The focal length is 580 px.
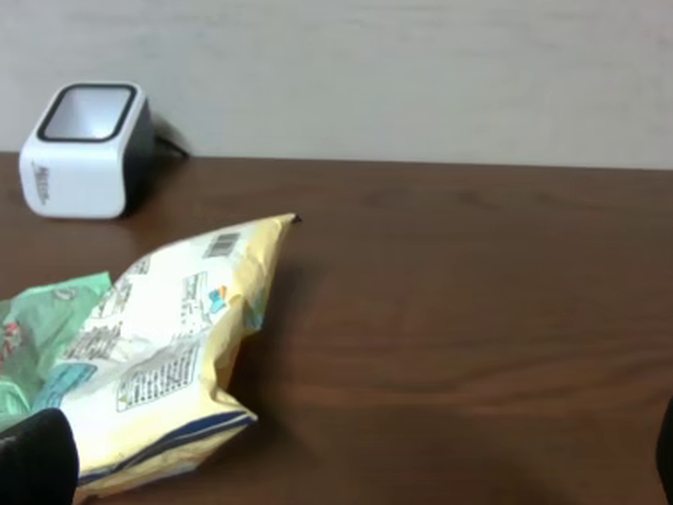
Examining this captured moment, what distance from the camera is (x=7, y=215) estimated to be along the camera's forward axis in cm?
50.9

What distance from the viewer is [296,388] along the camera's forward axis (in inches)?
13.11

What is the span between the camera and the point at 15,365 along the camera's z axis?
0.985 ft

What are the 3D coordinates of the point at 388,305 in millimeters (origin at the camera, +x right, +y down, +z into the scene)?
(37, 37, 398)

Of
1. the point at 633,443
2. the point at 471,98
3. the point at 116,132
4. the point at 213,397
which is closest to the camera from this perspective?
the point at 213,397

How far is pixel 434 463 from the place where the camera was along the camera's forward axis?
28.8 cm

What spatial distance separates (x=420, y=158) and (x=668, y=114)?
9.86 inches

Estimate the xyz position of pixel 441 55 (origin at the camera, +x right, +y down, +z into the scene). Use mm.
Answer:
(102, -189, 547)

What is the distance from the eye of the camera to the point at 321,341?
1.206 ft

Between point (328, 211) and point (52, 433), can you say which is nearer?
point (52, 433)

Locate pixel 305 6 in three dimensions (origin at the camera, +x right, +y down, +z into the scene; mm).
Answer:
(-28, -230, 533)

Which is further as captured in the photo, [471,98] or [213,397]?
[471,98]

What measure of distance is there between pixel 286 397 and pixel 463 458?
102 mm

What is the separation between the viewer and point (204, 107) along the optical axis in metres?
0.590

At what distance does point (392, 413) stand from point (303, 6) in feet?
1.279

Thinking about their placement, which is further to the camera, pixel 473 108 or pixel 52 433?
pixel 473 108

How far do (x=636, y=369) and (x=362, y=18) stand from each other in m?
0.382

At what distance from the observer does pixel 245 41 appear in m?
0.553

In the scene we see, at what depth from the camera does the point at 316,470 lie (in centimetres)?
28.6

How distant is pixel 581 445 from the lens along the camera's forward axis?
0.973 feet

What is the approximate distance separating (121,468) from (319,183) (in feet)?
1.188

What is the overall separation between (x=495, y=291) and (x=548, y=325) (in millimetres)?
46

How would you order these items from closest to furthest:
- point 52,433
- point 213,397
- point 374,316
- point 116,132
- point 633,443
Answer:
1. point 52,433
2. point 213,397
3. point 633,443
4. point 374,316
5. point 116,132
